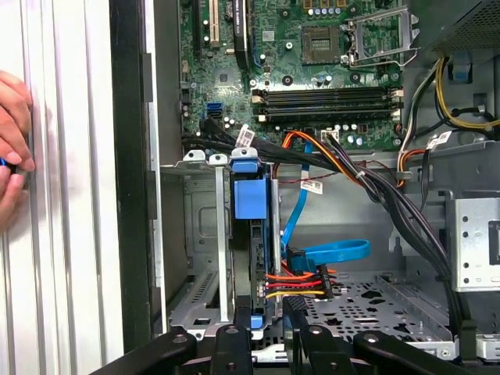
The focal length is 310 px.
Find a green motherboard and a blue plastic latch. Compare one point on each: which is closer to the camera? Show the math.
Green motherboard: at (298, 41), depth ≈ 34.5 cm
Blue plastic latch: at (251, 191), depth ≈ 20.9 cm
Compare the depths: 20.9 < 34.5
Closer: blue plastic latch
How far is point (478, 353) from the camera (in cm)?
19.6
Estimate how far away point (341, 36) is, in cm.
34.2
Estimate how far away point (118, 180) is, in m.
0.196
